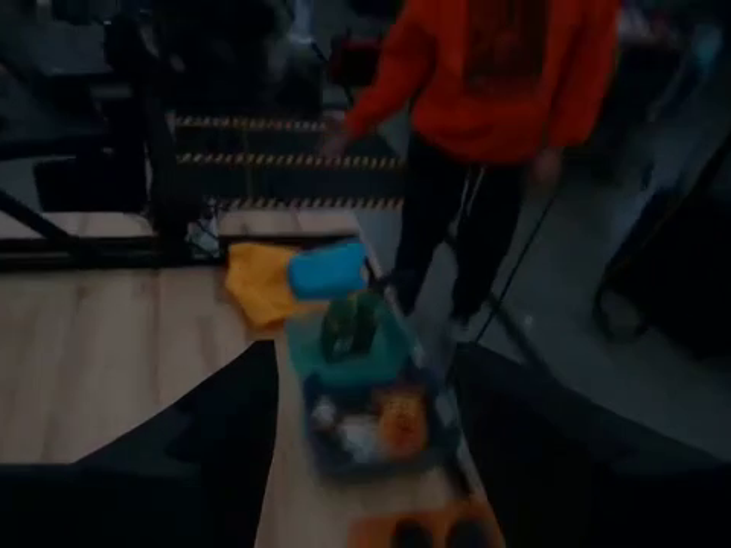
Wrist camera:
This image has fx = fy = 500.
- sensor-to-pixel (722,86) distance: 9.9 ft
- pixel (512,270) camera range: 8.5 ft
- which farther pixel (367,370) vs pixel (90,41): pixel (90,41)
